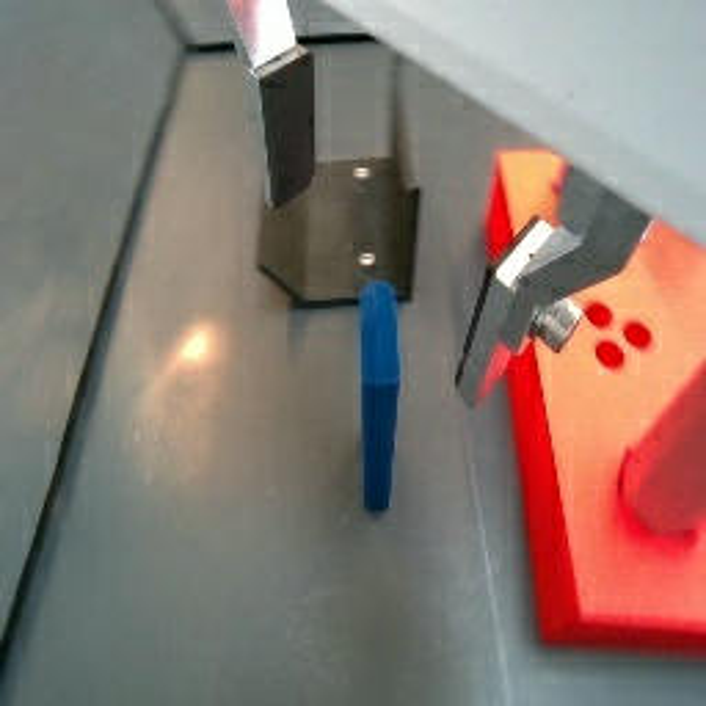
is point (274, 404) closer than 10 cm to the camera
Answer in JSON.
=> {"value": false}
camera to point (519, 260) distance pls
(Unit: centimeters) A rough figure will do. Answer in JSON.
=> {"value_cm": 10}
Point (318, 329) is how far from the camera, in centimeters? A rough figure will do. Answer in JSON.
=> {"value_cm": 30}
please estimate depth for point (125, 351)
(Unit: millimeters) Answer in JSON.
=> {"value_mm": 303}
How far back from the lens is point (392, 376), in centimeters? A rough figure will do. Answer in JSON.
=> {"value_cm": 17}
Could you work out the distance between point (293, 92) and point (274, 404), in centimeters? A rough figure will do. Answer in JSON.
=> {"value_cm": 17}
